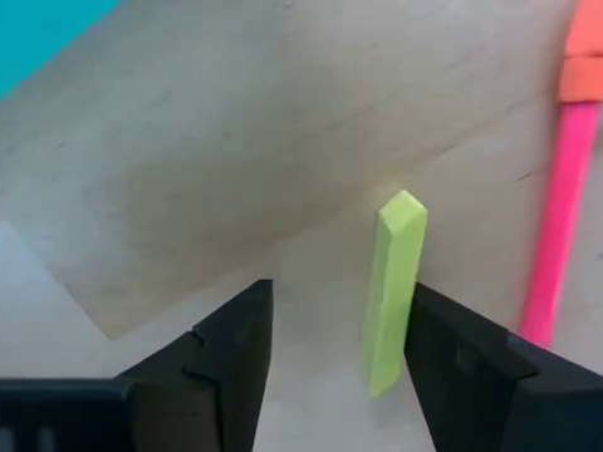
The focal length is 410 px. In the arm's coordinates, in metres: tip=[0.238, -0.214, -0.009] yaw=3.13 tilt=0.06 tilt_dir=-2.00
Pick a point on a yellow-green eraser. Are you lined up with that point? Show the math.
Yellow-green eraser: pixel (396, 289)
Spot straight below the gripper: (341, 291)
Offset right in the image ~ 0.013 m
Offset up in the image ~ 0.006 m
Image right, in the arm's axes = (cos(yaw), sin(yaw)) = (cos(3.13), sin(3.13)) = (-1.000, 0.012)
Image up, in the arm's axes = (-sin(yaw), cos(yaw)) = (-0.012, -1.000)
Move = offset right * image right + offset up * image up = 0.013 * (-1.000, 0.012) + 0.006 * (-0.012, -1.000) = (-0.013, -0.006) m
Goal = tip + move = (0.238, -0.214) + (-0.013, -0.006) = (0.225, -0.220) m
Distance to move = sqrt((-0.013)**2 + (-0.006)**2) = 0.014 m
Lined up (within 0.02 m)? 0.014 < 0.02, so yes
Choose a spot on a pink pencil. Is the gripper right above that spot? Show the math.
Pink pencil: pixel (564, 188)
Spot straight below the gripper: (341, 291)
Offset right in the image ~ 0.057 m
Offset up in the image ~ 0.030 m
Image right, in the arm's axes = (cos(yaw), sin(yaw)) = (cos(3.13), sin(3.13)) = (-1.000, 0.012)
Image up, in the arm's axes = (-sin(yaw), cos(yaw)) = (-0.012, -1.000)
Move = offset right * image right + offset up * image up = 0.057 * (-1.000, 0.012) + 0.030 * (-0.012, -1.000) = (-0.057, -0.029) m
Goal = tip + move = (0.238, -0.214) + (-0.057, -0.029) = (0.181, -0.243) m
Distance to move = sqrt((-0.057)**2 + (-0.029)**2) = 0.064 m
Lined up (within 0.02 m)? 0.064 >= 0.02, so no
